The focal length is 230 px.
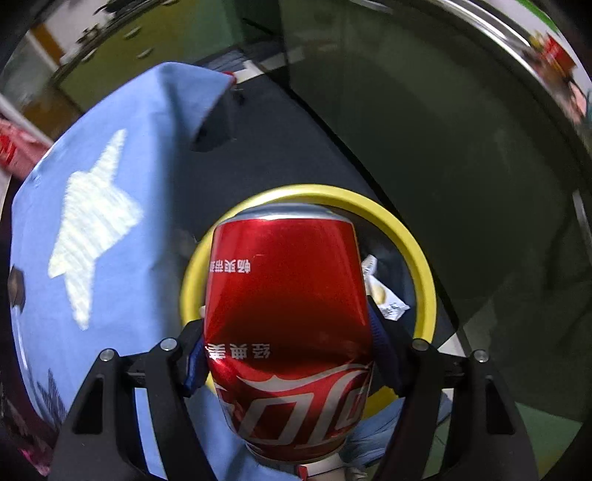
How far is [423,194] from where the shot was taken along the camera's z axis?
0.582 m

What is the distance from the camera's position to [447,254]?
0.601 m

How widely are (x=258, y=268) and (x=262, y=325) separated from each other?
0.021 m

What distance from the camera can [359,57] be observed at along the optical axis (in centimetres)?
44.4

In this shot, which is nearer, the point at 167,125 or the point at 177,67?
the point at 167,125

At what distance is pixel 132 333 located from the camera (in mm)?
146

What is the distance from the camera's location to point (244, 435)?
0.209ft

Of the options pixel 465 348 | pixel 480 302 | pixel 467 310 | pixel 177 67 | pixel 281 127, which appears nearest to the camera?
pixel 177 67

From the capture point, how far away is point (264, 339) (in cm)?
7.3

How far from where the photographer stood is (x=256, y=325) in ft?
0.246

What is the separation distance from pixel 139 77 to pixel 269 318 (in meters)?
0.367

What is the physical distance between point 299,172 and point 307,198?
789mm

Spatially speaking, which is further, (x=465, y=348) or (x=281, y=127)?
(x=281, y=127)

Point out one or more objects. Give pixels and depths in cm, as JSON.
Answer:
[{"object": "dented red aluminium cola can", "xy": [286, 318], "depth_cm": 7.6}, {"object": "yellow-rimmed round trash bin", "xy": [421, 266], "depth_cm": 18.1}]

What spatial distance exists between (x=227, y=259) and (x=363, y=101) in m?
0.700

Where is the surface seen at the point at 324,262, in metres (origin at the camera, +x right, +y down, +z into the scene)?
(0.011, 0.007, 0.085)

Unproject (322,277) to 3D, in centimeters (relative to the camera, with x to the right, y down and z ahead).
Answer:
(1.1, 1.3, 8.3)

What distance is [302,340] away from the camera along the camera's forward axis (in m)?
0.074
